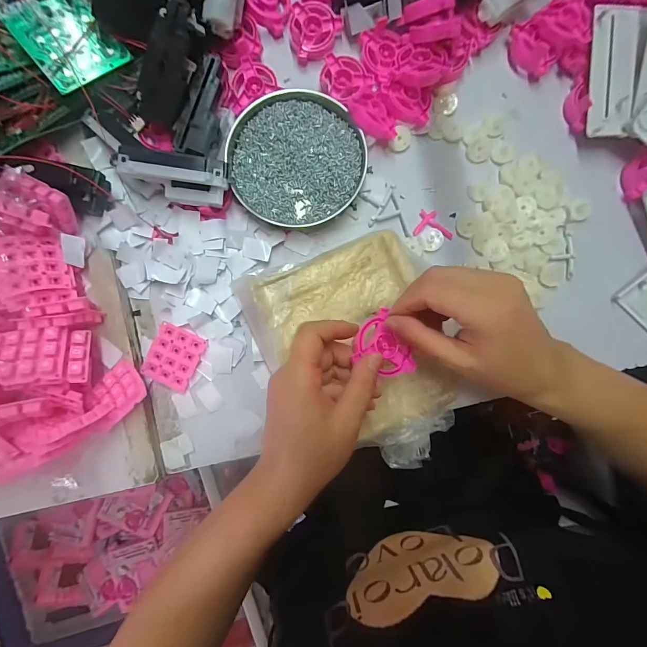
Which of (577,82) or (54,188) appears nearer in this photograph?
(54,188)

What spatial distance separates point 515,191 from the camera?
1.164 feet

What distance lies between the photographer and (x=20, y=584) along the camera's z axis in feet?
3.041

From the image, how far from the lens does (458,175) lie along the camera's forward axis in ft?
1.186

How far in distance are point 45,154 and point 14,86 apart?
5.5 cm

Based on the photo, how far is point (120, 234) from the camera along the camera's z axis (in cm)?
33.6

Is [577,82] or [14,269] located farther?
[577,82]

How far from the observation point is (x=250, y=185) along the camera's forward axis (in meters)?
0.343

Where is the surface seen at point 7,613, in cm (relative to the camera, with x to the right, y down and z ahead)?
(-90.1, 82.5, 90.1)

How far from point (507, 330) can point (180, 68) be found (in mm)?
351

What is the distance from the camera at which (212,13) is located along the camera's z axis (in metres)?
0.307

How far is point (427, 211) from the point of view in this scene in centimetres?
35.8

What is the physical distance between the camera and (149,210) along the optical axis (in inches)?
13.30

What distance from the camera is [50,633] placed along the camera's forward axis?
96.4 cm

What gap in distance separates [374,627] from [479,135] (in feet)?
1.396

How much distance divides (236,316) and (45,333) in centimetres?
16.4

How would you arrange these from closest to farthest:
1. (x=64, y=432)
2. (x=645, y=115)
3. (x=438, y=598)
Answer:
1. (x=438, y=598)
2. (x=64, y=432)
3. (x=645, y=115)

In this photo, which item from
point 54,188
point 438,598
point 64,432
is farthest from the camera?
point 54,188

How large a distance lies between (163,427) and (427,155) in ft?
1.309

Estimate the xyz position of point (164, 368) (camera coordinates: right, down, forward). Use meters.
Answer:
(-0.163, 0.047, 0.336)

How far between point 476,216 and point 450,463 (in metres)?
0.273

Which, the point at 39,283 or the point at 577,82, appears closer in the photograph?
the point at 39,283

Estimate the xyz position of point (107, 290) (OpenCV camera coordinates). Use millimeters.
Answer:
(-220, -34, 330)
